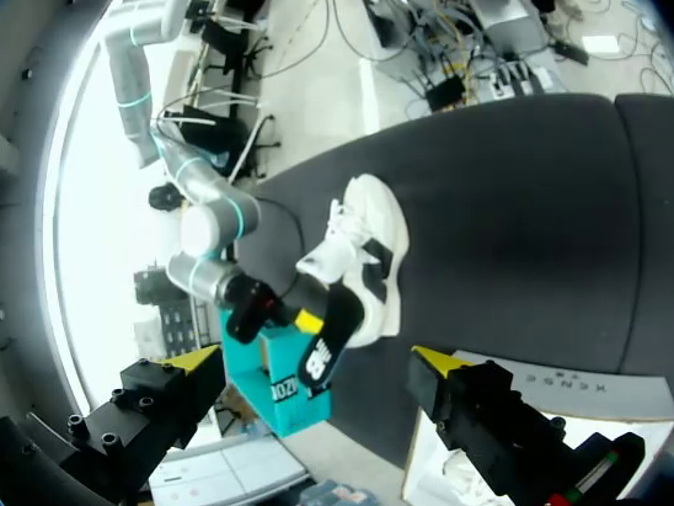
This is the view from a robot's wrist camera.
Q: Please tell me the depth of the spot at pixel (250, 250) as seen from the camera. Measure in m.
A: 0.936 metres
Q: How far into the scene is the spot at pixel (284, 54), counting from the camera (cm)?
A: 215.6 centimetres
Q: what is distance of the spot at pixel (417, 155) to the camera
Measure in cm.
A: 39.0 centimetres
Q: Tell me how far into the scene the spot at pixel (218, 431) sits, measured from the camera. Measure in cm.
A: 262.2 centimetres
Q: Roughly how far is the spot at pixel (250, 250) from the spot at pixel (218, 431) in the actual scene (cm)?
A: 320.1 centimetres
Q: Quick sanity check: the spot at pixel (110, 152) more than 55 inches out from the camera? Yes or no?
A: yes
